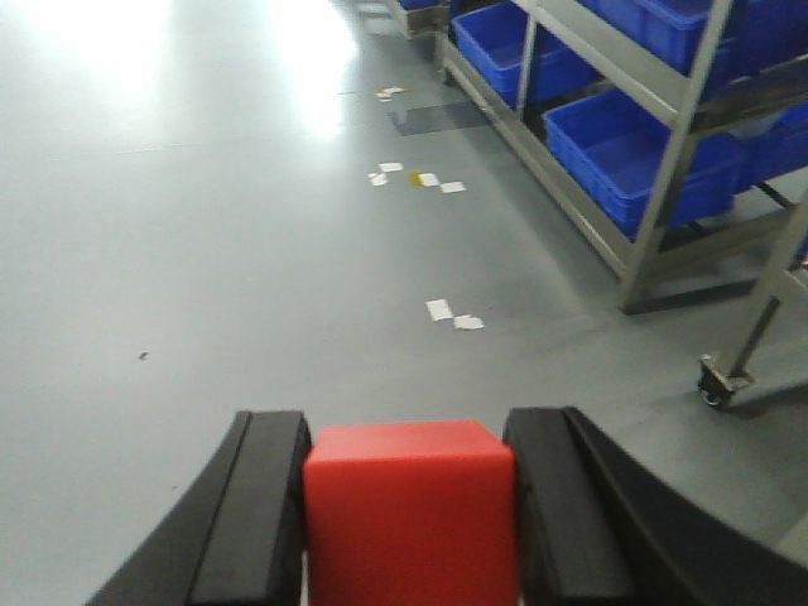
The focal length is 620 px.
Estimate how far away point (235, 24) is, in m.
2.801
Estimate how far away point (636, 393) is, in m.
1.354
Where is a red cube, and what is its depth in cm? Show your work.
Position in the image: (410, 520)
Edges: (306, 518), (513, 512)
Size in the image = sqrt((513 - 306)^2 + (518 - 512)^2) = 207 px
Actual size ≈ 3.4 cm
Distance = focal length * actual size / size in the image = 620 * 3.4 / 207 = 10.2 cm
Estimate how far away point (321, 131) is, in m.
2.130
